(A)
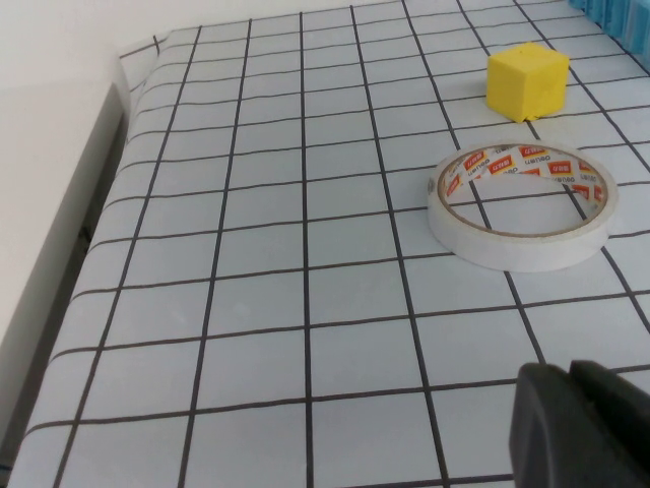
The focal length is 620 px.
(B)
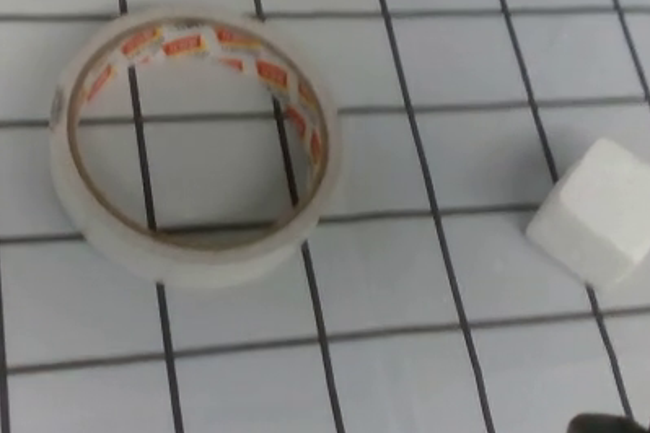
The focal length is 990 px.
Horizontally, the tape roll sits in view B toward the left.
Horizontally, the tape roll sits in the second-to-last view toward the right.
